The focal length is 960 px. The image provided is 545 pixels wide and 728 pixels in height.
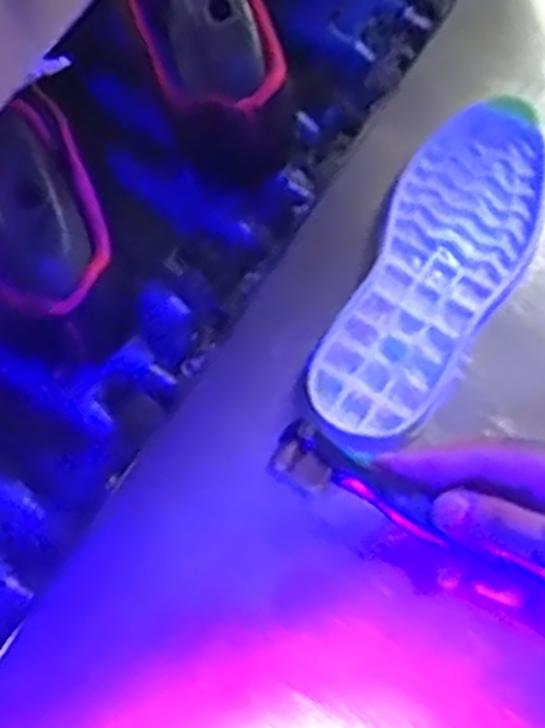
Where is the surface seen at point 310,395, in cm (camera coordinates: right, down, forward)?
(1.9, 1.6, 49.2)

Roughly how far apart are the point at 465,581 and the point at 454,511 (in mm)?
45

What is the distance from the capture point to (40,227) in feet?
1.477

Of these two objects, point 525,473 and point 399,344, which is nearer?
point 525,473

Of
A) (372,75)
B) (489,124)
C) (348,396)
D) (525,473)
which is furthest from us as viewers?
(372,75)

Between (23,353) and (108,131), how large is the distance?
142 millimetres

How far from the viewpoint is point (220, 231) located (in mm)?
584

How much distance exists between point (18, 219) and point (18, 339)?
0.114 metres

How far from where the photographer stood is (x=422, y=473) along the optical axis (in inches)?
16.94

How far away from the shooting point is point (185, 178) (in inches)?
22.92

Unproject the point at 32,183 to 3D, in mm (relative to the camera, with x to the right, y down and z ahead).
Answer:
(-114, -85, 450)

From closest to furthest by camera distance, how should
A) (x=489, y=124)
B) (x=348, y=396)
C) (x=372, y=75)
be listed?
(x=348, y=396)
(x=489, y=124)
(x=372, y=75)

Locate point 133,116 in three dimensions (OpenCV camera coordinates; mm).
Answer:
(-85, -149, 582)

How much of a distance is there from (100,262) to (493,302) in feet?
0.673

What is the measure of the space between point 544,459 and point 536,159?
0.633 ft

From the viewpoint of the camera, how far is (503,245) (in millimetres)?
530

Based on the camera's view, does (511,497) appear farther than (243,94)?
No

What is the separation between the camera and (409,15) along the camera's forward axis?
631 millimetres

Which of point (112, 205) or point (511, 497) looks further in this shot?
point (112, 205)

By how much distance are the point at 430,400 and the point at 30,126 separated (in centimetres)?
24.3

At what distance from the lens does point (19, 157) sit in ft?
1.471

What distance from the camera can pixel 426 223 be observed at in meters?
0.530

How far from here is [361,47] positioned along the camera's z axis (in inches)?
24.36
